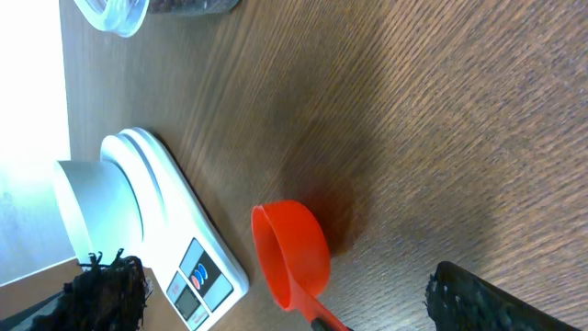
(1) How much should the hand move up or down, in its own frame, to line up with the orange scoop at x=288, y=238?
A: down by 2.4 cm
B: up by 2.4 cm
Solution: A
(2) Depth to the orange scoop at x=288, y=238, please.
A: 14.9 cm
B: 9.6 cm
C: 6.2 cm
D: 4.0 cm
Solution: A
